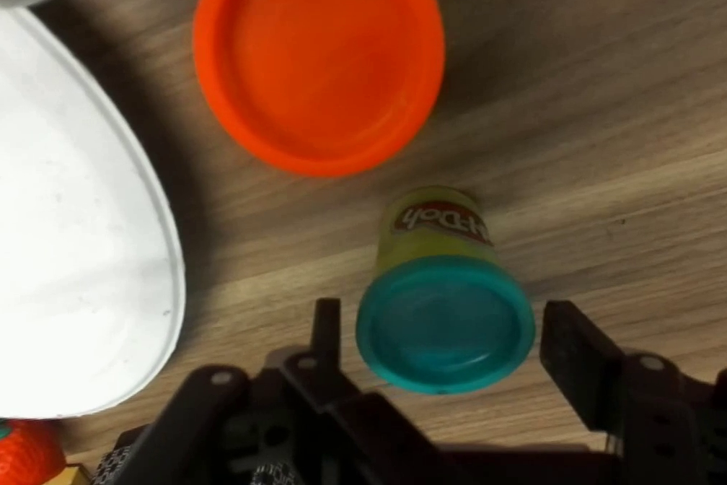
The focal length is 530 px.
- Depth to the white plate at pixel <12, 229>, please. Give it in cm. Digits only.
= 20.6
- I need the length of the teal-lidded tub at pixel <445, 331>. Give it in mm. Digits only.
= 65
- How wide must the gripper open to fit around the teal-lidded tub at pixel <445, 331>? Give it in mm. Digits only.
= 43
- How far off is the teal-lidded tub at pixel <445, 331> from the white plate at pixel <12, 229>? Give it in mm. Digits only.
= 171
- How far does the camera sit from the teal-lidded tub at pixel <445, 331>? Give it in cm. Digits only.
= 14.5
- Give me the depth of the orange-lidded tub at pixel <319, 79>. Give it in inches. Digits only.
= 4.4
